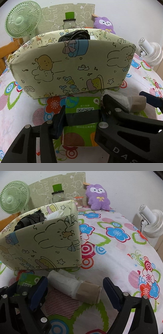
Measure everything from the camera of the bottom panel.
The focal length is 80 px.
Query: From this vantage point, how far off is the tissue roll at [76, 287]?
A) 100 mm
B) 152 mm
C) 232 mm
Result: A
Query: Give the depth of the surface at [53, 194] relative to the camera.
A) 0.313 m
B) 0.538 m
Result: A
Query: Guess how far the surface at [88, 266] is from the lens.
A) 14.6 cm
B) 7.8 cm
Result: A
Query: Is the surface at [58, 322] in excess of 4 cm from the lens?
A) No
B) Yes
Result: B
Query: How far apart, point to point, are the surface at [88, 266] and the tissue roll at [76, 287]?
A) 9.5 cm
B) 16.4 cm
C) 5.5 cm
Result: C
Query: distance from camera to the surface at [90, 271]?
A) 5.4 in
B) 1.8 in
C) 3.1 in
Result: A
